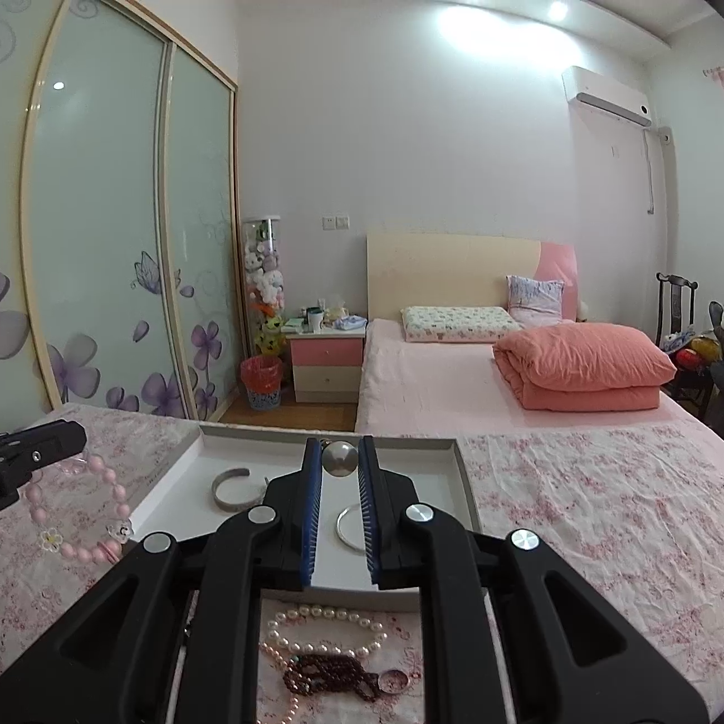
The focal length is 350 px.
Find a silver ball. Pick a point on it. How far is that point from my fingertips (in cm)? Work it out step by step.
Where the fingertips would meet: at (342, 456), depth ≈ 12.9 cm
Silver ball: at (340, 457), depth ≈ 12.4 cm
Forward = object depth - fingertip depth = 12.4 - 12.9 = -0.5 cm
Right of the fingertips ≈ -0.1 cm
Down from the fingertips ≈ -0.1 cm
Distance = √(forward² + right² + down²) = √((-0.5)² + (-0.1)² + (-0.1)²) = 0.5 cm
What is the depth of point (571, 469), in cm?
34.7
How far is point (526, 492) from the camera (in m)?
0.32
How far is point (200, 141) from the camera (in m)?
1.60
